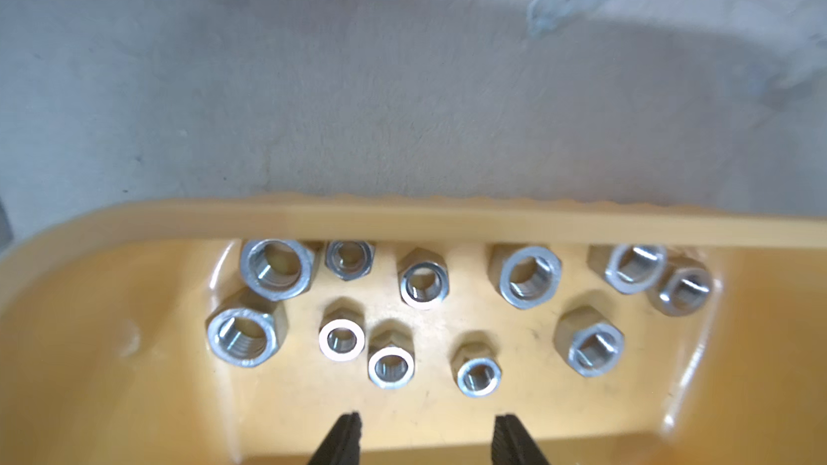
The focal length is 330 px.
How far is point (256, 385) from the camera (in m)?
0.134
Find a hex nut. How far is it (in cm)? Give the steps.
Location: (278, 262)
Endpoints: (240, 267), (315, 272)
Apparent span = sqrt((315 - 240)^2 + (272 - 267)^2) = 75 px
Actual span ≈ 2.5 cm
Depth = focal length * actual span / apparent span = 330 * 2.5 / 75 = 11.0 cm
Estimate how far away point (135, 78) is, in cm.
9.9
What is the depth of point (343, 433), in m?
0.079
